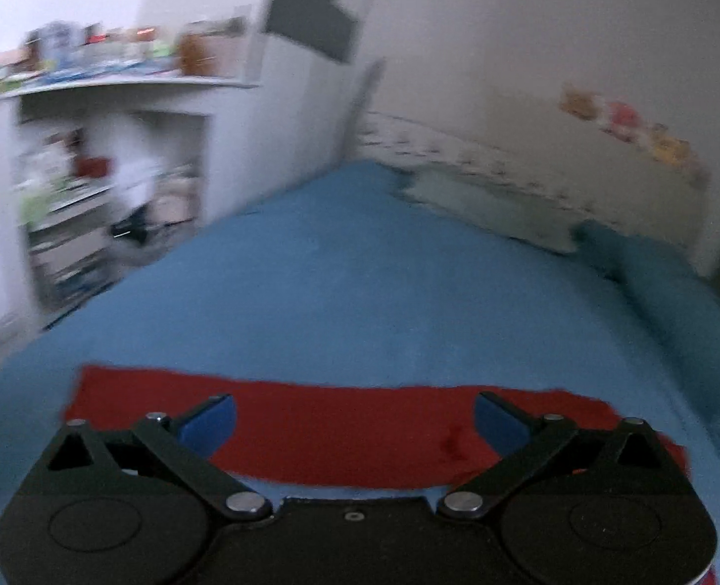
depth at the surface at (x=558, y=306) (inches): 31.1
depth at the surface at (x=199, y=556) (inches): 1.7
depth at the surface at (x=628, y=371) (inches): 23.8
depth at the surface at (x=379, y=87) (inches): 60.4
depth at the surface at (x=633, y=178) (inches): 52.8
